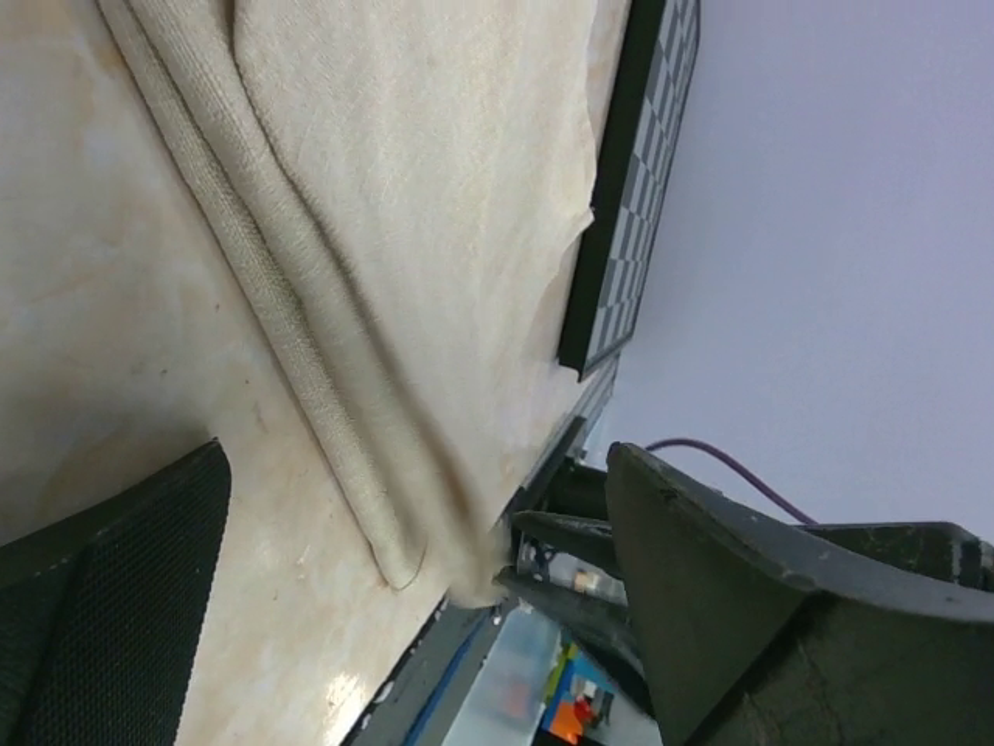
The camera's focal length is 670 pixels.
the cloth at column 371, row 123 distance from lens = 0.17 m.
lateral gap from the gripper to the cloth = Left: 0.01 m.
